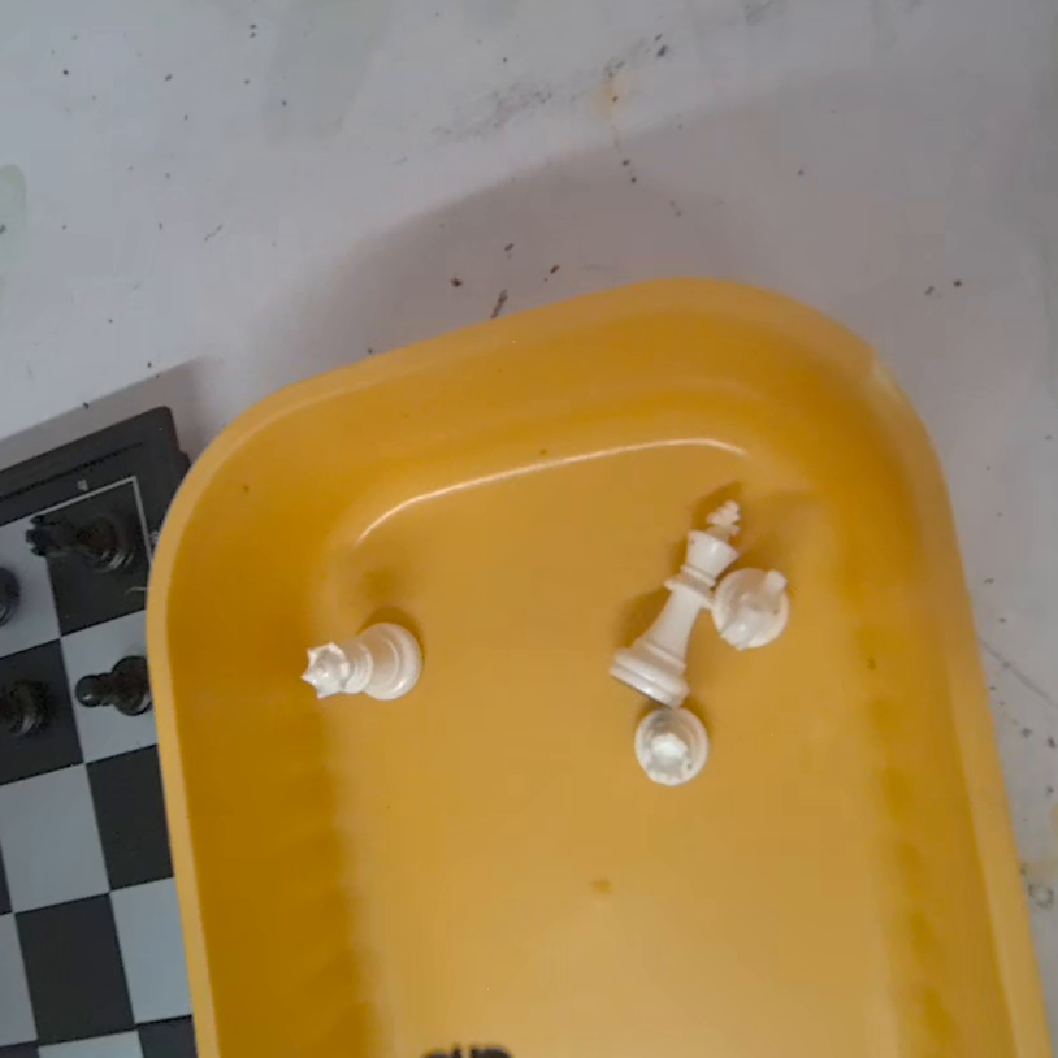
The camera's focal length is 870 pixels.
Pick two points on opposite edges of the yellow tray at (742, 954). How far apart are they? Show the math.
Actual size ≈ 16.0 cm
Edge pixels: (185, 907), (1000, 791)
Apparent size = √((1000 - 185)² + (907 - 791)²) = 823 px
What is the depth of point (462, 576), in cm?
23.8
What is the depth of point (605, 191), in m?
0.233
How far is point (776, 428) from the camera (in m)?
0.206
